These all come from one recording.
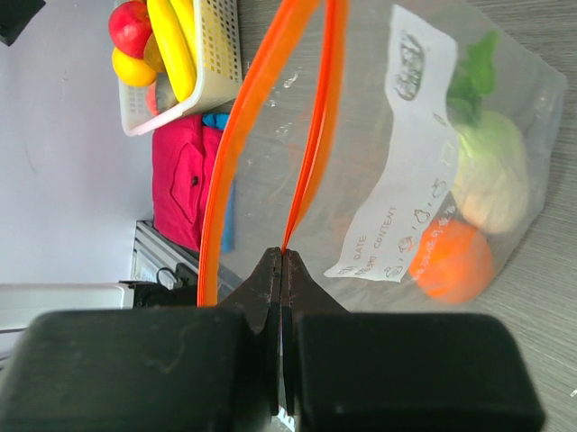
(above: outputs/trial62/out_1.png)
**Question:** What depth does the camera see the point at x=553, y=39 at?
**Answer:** It's 11 inches away.

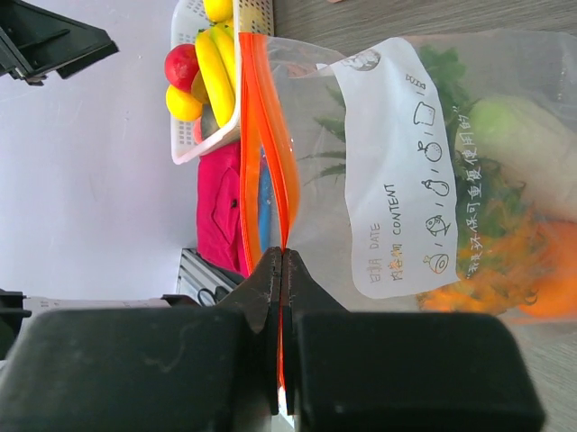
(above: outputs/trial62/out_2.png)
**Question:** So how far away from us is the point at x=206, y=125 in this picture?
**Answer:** 24 inches from the camera.

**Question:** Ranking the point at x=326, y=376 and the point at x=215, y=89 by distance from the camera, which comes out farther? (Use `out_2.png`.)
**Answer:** It would be the point at x=215, y=89.

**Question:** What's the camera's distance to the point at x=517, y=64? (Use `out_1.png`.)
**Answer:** Depth: 11 inches.

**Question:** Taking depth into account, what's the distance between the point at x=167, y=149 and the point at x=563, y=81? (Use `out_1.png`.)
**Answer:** Roughly 23 inches in a straight line.

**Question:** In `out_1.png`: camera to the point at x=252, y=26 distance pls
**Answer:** Roughly 21 inches.

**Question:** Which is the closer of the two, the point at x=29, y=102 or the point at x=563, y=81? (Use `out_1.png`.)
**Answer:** It's the point at x=563, y=81.

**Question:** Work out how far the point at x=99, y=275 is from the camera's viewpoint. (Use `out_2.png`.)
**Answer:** The camera is 31 inches from the point at x=99, y=275.

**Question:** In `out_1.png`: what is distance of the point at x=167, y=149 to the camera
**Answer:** 25 inches or so.

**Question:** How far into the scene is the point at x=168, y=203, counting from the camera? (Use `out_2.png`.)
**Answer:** I'd estimate 33 inches.

